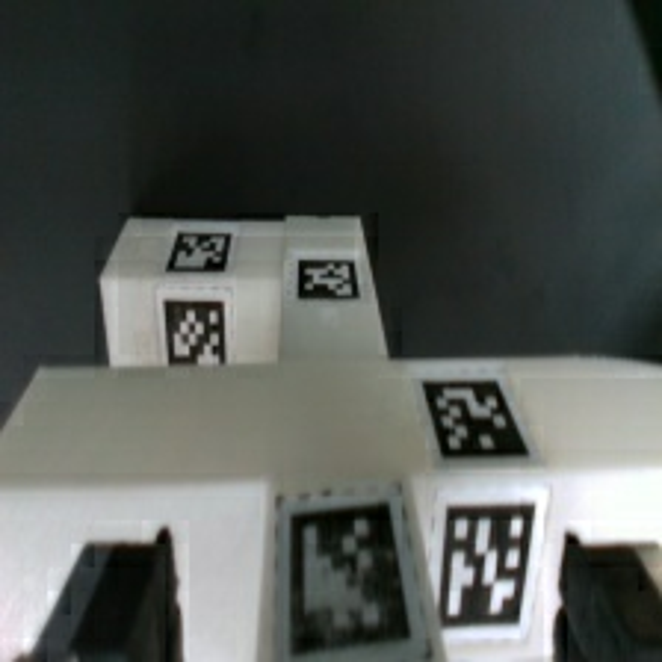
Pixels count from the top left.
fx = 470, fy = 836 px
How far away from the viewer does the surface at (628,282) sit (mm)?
~206 mm
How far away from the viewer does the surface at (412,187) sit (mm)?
~189 mm
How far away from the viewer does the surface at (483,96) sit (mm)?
~182 mm
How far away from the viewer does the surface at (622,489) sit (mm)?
~100 mm
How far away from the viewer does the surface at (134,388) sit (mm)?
~111 mm
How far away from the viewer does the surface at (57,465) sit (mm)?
~97 mm
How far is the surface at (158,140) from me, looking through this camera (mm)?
~177 mm
